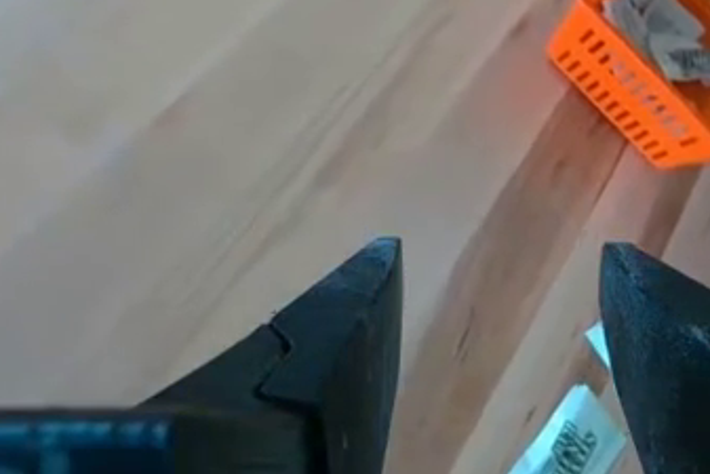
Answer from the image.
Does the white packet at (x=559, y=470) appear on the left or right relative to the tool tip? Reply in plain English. right
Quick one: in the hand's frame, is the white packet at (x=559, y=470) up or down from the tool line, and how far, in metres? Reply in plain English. Moving 0.163 m down aligns it.
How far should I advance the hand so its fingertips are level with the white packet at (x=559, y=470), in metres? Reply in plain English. 0.126 m from the fingertips.
